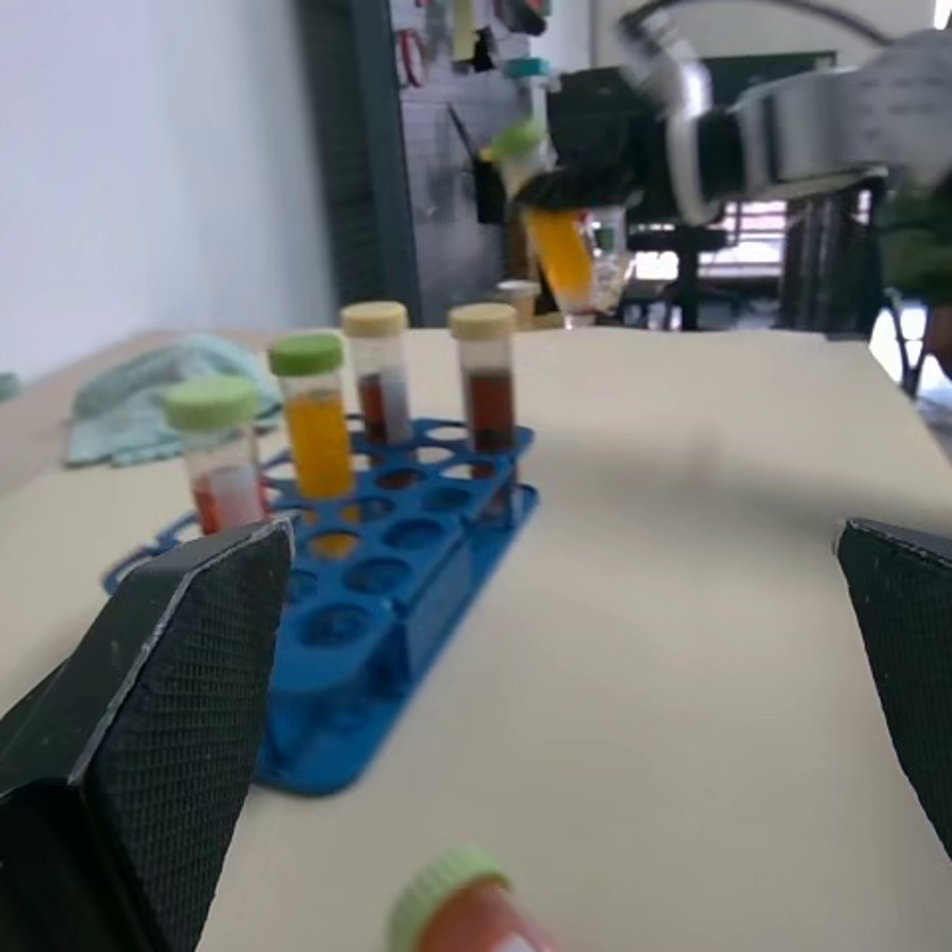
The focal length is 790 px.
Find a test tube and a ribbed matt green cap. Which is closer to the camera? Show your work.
Test tube: pixel (375, 326), depth ≈ 41.0 cm
Ribbed matt green cap: pixel (304, 356), depth ≈ 34.5 cm
Compare the depths: 34.5 < 41.0
Closer: ribbed matt green cap
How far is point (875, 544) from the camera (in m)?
0.093
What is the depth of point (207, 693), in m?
0.074
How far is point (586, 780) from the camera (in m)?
0.261
